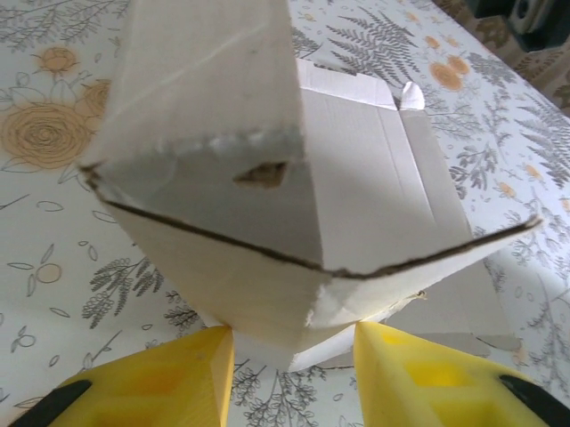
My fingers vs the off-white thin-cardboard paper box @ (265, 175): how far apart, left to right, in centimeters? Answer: 0.4 centimetres to the left, approximately.
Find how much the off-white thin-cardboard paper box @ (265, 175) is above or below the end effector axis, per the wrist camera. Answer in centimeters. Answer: 5.7 centimetres up.
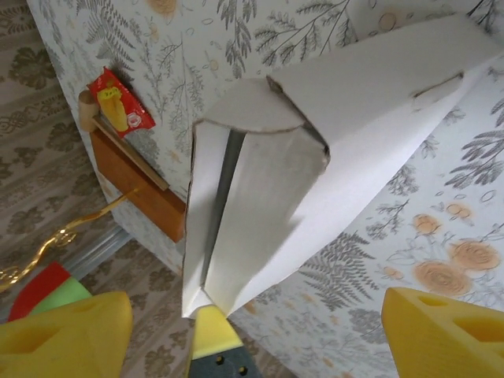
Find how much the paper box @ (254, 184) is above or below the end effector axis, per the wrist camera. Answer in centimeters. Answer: 2.6 centimetres up.
